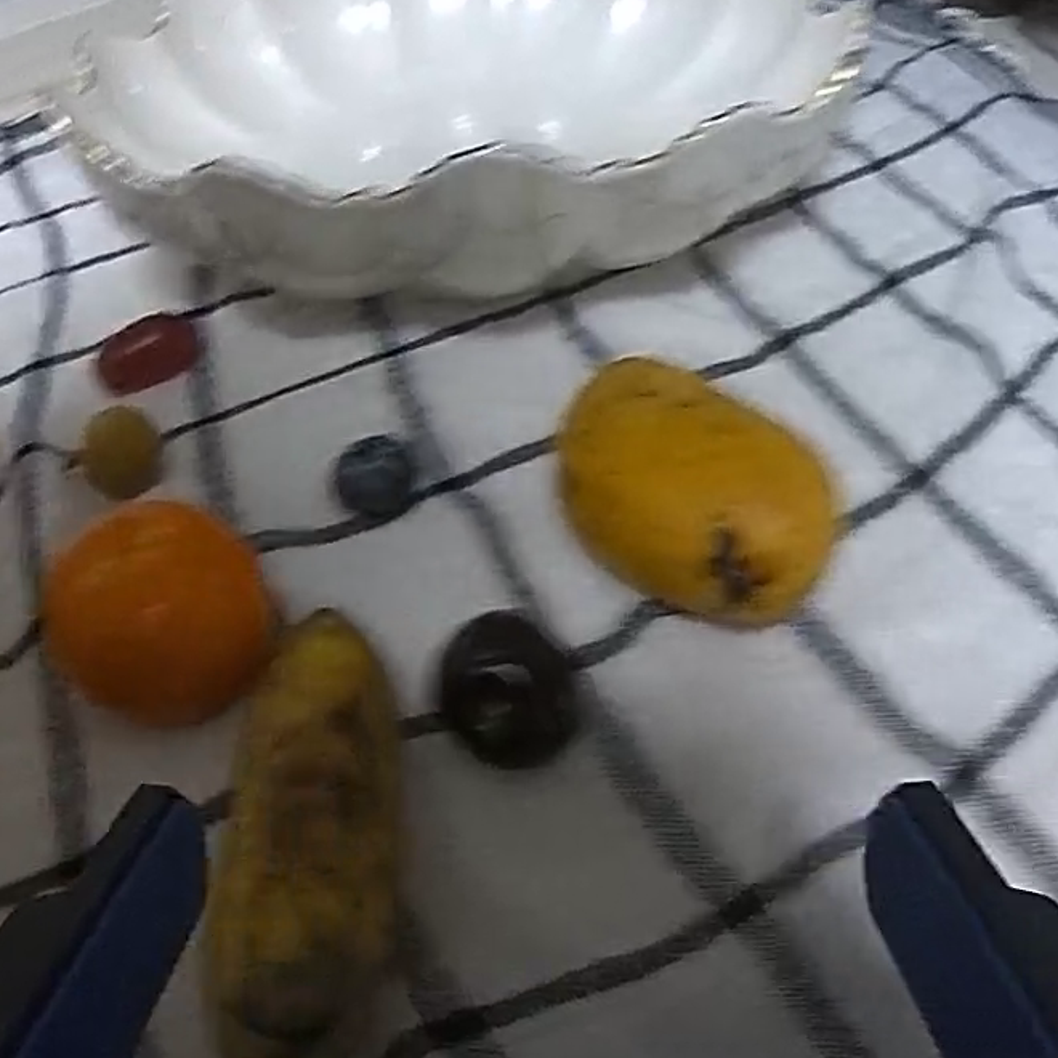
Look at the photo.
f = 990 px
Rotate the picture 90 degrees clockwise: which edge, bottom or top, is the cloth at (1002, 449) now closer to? bottom
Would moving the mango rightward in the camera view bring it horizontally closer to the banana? no
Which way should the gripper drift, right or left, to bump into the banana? left
